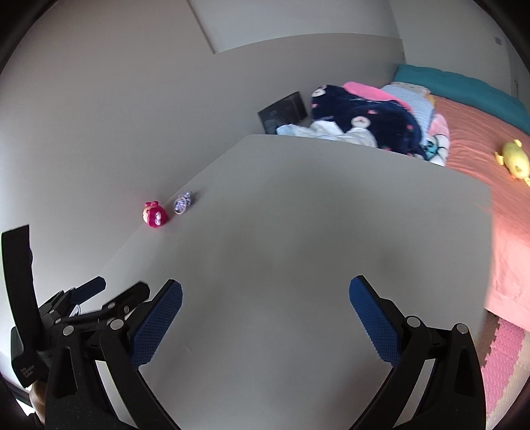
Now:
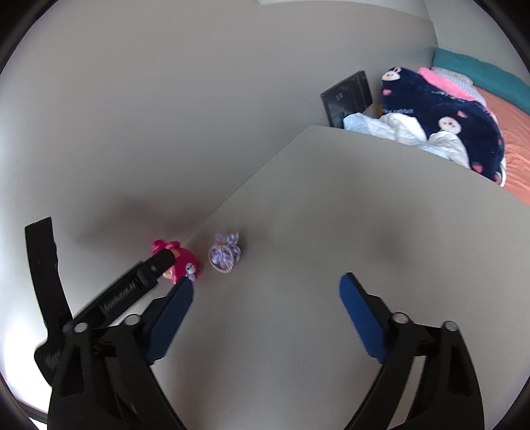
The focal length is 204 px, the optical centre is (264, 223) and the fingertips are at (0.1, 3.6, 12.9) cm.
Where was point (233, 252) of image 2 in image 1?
[186, 200]
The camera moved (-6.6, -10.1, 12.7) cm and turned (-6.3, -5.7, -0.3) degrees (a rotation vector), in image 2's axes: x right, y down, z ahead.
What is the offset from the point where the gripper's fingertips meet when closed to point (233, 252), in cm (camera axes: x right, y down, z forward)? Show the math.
Same point in image 1: (186, 200)
Lens distortion: small
With the camera's turn undone = (186, 200) rotated by (6.3, 5.7, 0.3) degrees = (207, 178)
Disparity in y = 178 − 252 = -74 px
Pixels from centre = 178 − 223 = -45 px
Depth = (focal length × move down − pixels from centre × move ahead) ÷ disparity = (204 × (-10.1) − (-45) × 12.7) ÷ (-74) = (-2060.4 − (-571.5)) ÷ (-74) = -1488.9 ÷ (-74) = 20.1 cm
Right of the camera = (x − centre x) × depth ÷ focal length = (233 − 264) × 20.1 ÷ 204 = -3.1 cm
Down from the camera = (y − centre y) × depth ÷ focal length = (252 − 223) × 20.1 ÷ 204 = 2.9 cm
From the fingertips = (right, down, depth) − fingertips = (-3.1, 2.9, 20.1) − (0.1, 3.6, 12.9) = (-3.2, -0.7, 7.2) cm
If I closed now, would that point be between the fingertips? no
